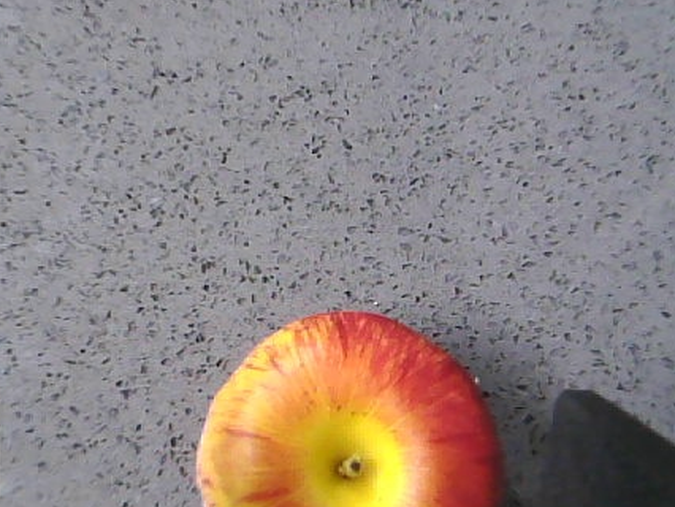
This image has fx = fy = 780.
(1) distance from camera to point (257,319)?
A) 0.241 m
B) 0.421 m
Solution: A)
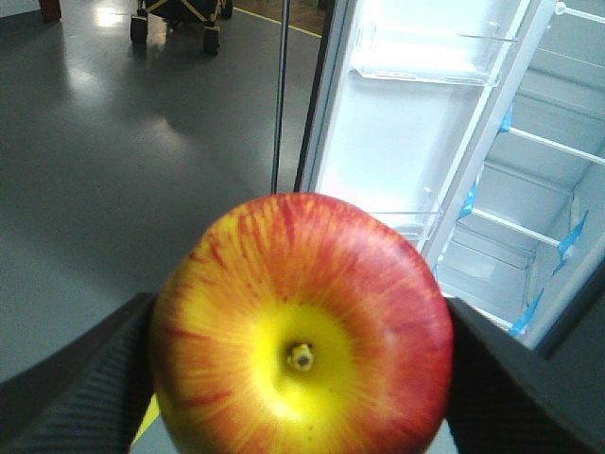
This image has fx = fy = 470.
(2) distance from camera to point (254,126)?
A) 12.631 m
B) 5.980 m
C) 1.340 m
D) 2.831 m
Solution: D)
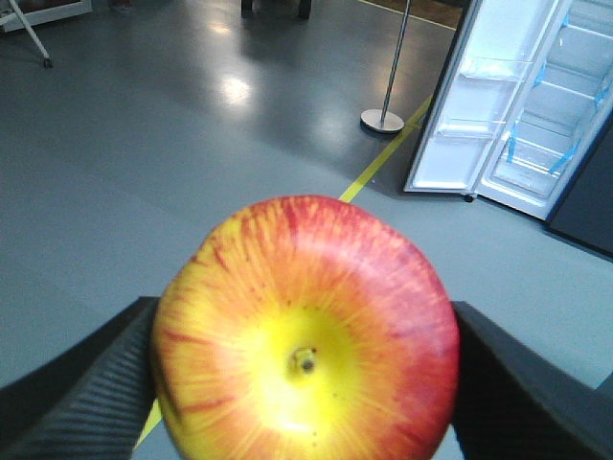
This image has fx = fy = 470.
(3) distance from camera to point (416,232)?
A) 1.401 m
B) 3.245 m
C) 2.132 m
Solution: C)
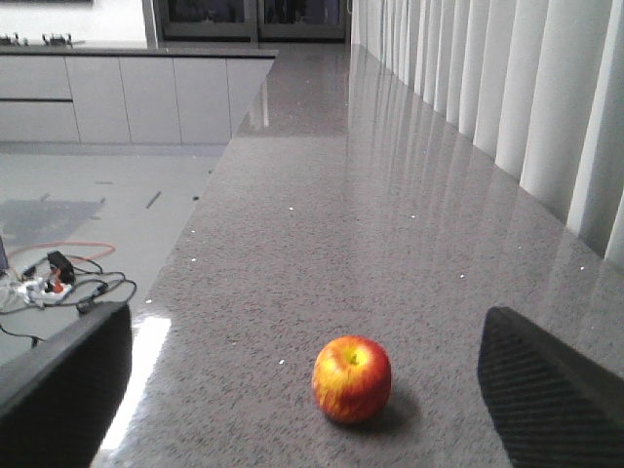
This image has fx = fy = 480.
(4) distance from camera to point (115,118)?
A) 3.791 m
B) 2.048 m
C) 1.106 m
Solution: A)
